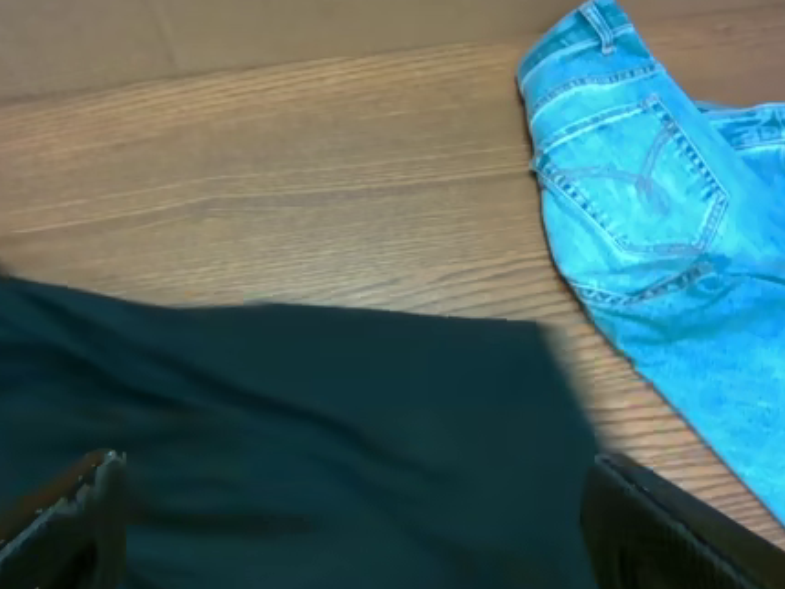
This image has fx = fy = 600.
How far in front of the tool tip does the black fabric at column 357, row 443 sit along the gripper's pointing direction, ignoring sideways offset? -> Approximately 257 millimetres
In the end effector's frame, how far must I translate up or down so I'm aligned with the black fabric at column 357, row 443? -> 216 millimetres down
